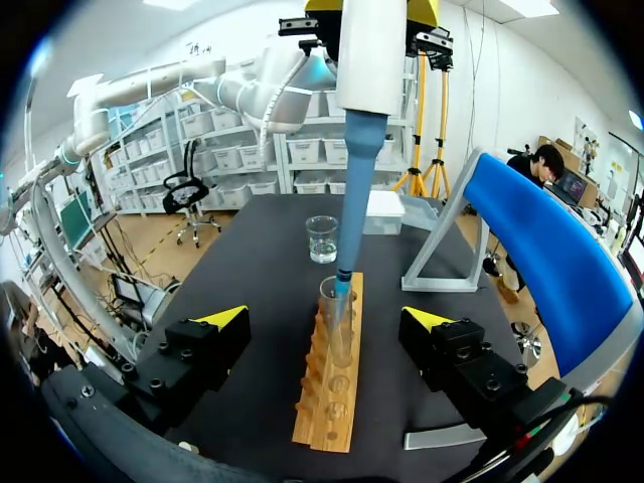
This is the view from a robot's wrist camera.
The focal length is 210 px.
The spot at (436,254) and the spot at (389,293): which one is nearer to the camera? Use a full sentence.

In this photo, of the spot at (436,254) and the spot at (389,293), the one closer to the camera is the spot at (389,293).

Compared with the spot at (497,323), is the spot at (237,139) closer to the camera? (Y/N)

N.

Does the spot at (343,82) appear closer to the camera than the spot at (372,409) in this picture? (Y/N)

Y.

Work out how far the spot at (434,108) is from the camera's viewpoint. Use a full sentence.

Measured from the camera, the spot at (434,108) is 172.8 centimeters away.

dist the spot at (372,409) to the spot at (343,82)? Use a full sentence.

A string stretched from the spot at (372,409) to the spot at (343,82) would measure 32.0 centimeters.

